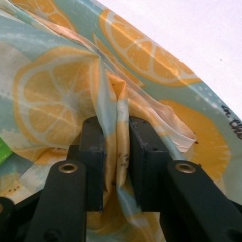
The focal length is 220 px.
[INFO] measured depth of the bag seen at 49,101: 8 cm
[INFO] distance from camera to the spot at pixel 223,171: 8 cm
[INFO] range to the spot at pixel 234,135: 8 cm
